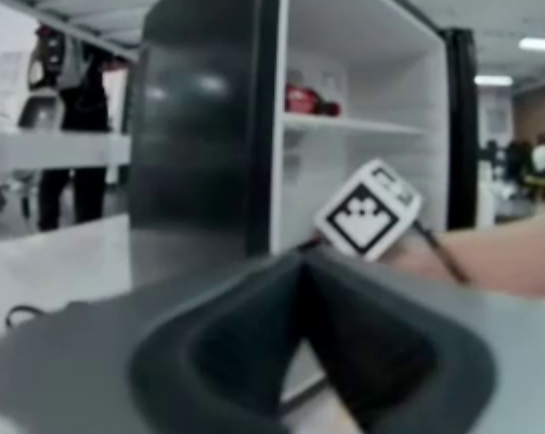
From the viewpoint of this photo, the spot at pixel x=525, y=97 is 4253 millimetres away.
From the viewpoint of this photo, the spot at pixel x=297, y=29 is 372 millimetres away.
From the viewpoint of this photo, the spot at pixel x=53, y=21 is 775 millimetres away.
